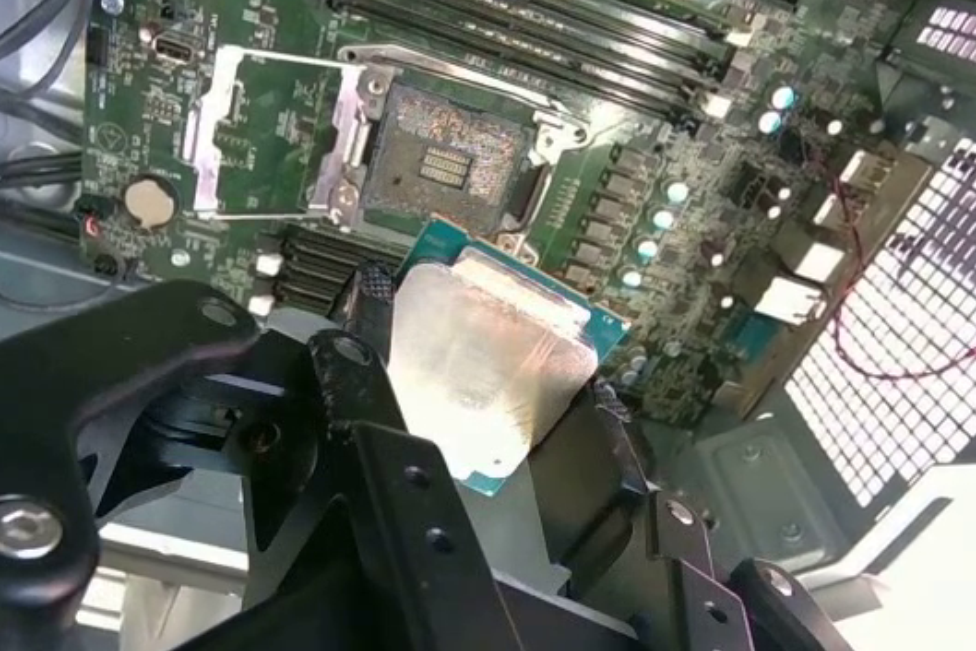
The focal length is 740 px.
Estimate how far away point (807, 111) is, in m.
0.280
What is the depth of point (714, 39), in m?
0.264
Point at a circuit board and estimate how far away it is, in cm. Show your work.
Location: (626, 122)
Edges: (85, 193), (818, 193)
Size in pixels = 818 - 85 = 733 px
Physical size: about 30.2 cm
Distance from the camera = focal length * physical size / size in pixels = 740 * 30.2 / 733 = 30.5 cm
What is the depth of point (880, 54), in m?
0.268
